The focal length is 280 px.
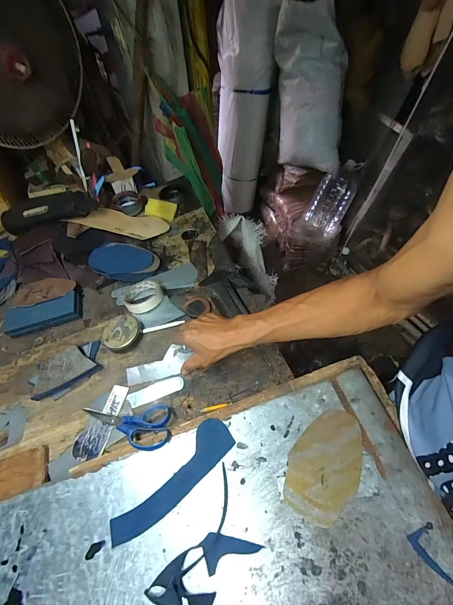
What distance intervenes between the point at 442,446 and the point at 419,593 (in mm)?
168

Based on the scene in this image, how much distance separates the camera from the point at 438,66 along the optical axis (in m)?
1.027

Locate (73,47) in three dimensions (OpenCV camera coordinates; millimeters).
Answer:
(-423, -706, 789)

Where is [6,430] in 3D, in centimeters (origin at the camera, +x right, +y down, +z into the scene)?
(-38.9, 22.6, 50.3)

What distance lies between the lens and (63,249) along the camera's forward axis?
0.710m

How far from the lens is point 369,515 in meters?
0.363

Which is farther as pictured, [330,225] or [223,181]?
[223,181]

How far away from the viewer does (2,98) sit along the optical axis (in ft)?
2.201

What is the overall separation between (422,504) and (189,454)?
0.311 m

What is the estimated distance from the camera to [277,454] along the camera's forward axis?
1.350 feet

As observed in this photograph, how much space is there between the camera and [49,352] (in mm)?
581

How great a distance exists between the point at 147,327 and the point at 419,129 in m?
1.386

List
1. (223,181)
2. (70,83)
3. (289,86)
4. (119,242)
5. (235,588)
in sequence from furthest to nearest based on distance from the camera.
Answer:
1. (223,181)
2. (289,86)
3. (70,83)
4. (119,242)
5. (235,588)

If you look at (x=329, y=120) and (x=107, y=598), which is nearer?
(x=107, y=598)

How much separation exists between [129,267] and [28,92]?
482 millimetres

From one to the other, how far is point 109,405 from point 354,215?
1562 mm

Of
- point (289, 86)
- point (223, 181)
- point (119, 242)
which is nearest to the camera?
point (119, 242)

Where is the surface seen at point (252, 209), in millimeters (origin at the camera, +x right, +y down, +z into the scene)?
(188, -669, 2058)

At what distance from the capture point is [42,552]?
0.385 m

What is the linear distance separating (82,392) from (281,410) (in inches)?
14.38

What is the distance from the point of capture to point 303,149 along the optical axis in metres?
1.544

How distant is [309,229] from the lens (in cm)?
158.9
